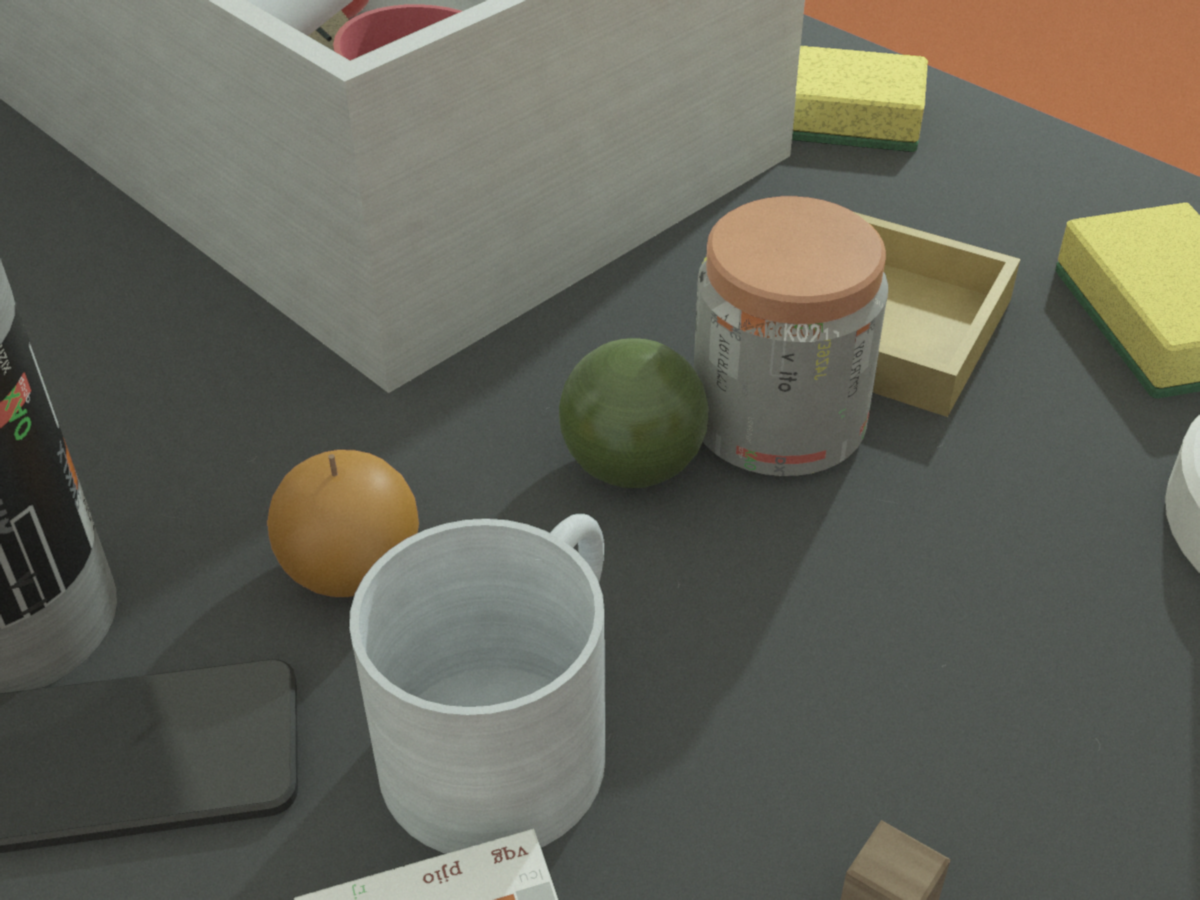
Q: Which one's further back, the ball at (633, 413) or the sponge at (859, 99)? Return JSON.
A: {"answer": "sponge"}
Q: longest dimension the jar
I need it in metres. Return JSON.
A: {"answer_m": 0.124}
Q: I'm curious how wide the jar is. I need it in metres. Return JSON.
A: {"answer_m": 0.079}
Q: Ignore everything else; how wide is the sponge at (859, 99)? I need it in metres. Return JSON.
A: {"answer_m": 0.073}
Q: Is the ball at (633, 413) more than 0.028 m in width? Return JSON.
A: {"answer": true}
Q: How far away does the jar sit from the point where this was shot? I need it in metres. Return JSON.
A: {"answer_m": 0.617}
